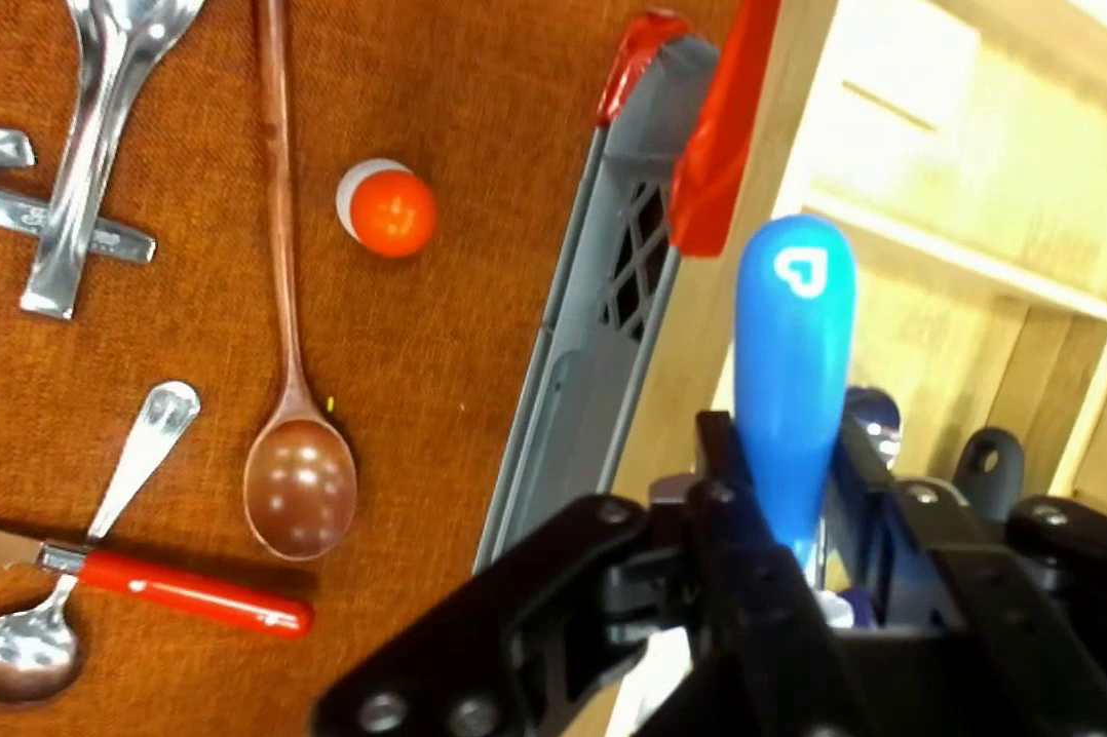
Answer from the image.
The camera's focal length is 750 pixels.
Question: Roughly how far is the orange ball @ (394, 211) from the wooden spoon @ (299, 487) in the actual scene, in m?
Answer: 0.128 metres

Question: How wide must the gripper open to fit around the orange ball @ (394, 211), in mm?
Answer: 31 millimetres

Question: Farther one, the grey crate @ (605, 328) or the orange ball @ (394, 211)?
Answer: the grey crate

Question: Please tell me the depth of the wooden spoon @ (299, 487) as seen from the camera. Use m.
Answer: 0.315 metres

